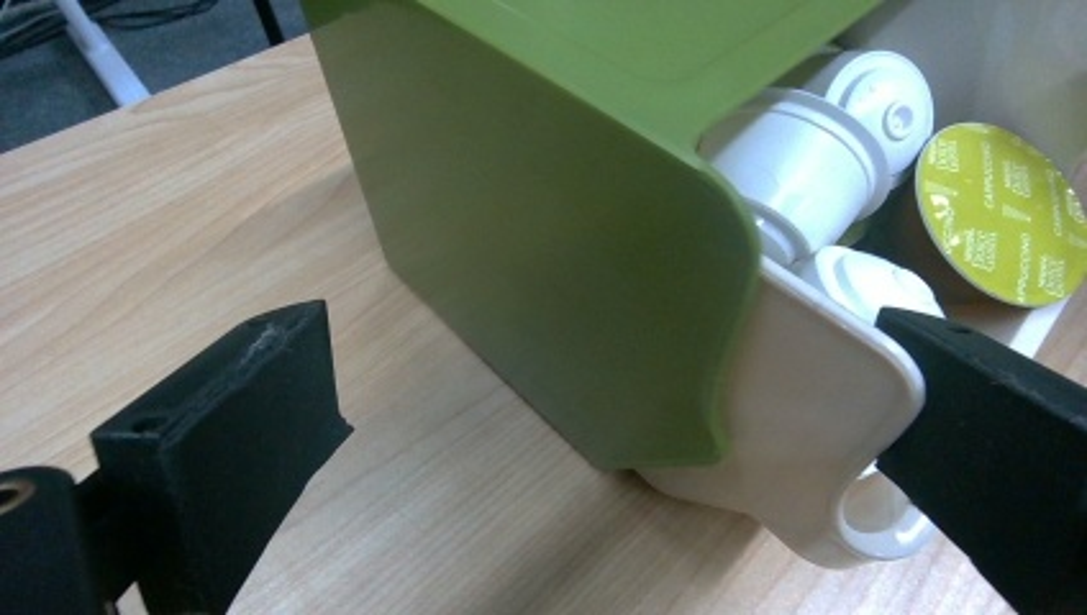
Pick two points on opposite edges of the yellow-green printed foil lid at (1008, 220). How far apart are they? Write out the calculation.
Physical size ≈ 5.5 cm
Opposite edges: (929, 142), (1076, 288)
Apparent size = √((1076 - 929)² + (288 - 142)²) = 207 px
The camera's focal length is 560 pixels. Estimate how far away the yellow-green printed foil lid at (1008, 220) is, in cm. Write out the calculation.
Distance from the camera = focal length × physical size / apparent size = 560 × 5.5 / 207 = 14.9 cm
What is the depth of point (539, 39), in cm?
9.5
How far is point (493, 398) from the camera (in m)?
0.196
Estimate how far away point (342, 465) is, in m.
0.182
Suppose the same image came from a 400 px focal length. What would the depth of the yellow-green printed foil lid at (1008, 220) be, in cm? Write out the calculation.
Distance from the camera = focal length × physical size / apparent size = 400 × 5.5 / 207 = 10.6 cm
